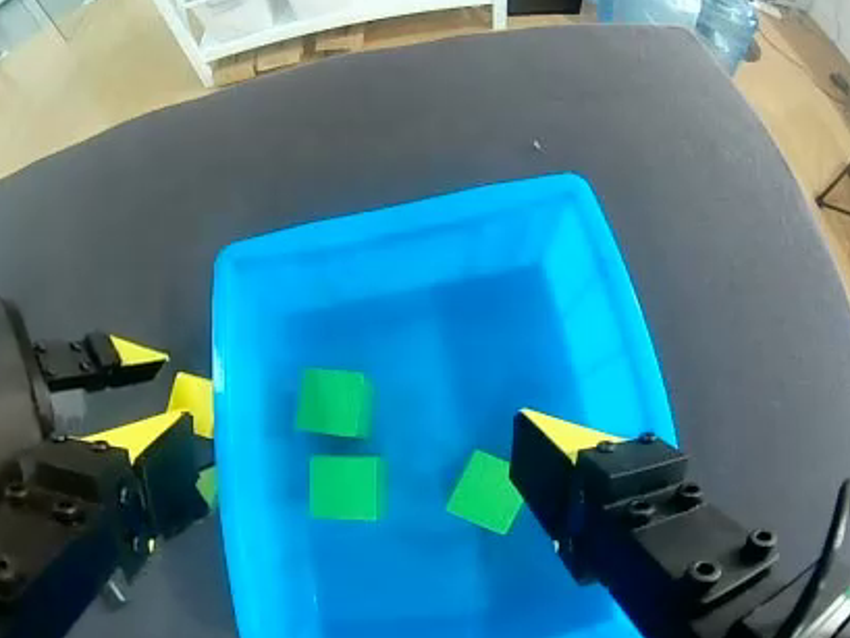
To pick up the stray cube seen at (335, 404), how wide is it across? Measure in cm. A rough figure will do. My estimate is 3 centimeters.
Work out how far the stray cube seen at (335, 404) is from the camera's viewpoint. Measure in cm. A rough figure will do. Maybe 19 centimeters.
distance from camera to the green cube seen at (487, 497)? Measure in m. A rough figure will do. Approximately 0.16 meters.
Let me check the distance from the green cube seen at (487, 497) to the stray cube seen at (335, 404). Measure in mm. Somewhere around 78 millimeters.
